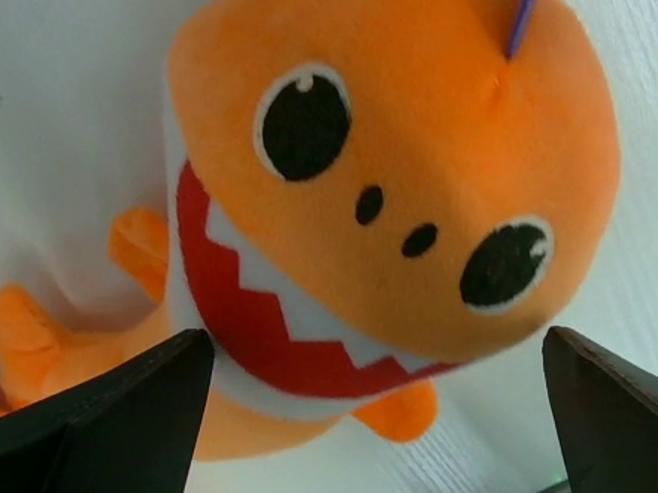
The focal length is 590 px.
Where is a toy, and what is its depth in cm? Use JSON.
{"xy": [391, 187], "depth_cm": 11.5}
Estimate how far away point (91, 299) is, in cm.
22.2
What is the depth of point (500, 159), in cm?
11.4
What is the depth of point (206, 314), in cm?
14.6
